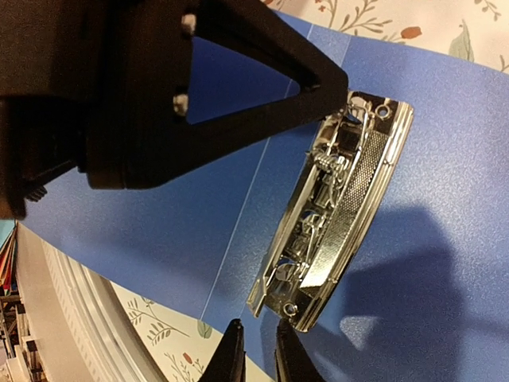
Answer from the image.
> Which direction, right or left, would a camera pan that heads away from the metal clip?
Left
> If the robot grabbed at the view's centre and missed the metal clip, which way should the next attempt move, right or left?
Right
